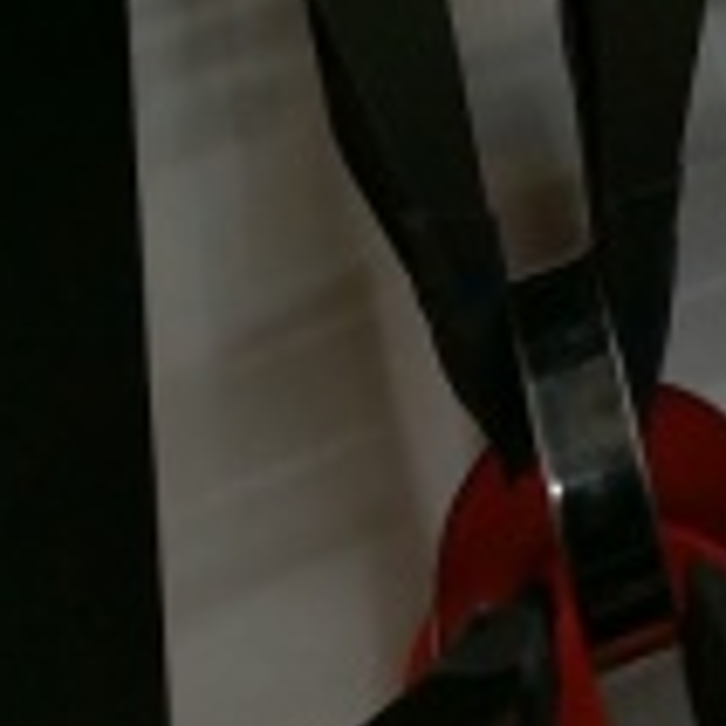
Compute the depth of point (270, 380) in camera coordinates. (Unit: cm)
24.0 cm

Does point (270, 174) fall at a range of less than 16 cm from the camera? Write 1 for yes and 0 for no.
0

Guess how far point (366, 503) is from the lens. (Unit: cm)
21.8 cm

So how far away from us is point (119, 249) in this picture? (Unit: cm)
27.6 cm

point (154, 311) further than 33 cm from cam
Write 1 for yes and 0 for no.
0

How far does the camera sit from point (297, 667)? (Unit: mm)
203 mm

